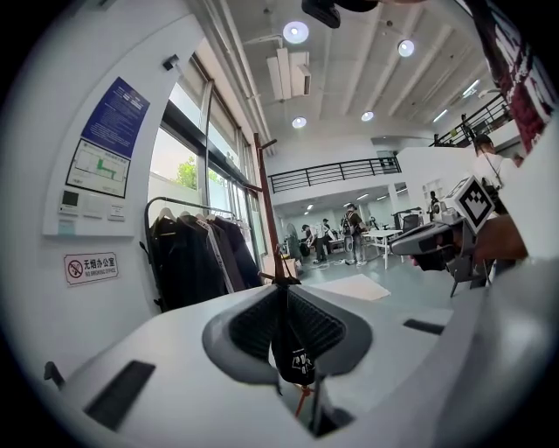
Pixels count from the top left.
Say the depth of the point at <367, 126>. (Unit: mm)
4387 millimetres
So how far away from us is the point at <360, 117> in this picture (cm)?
429.2 centimetres
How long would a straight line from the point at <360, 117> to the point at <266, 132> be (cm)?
413.4 centimetres
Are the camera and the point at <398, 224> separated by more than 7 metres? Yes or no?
No
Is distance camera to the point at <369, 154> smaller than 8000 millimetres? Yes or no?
Yes
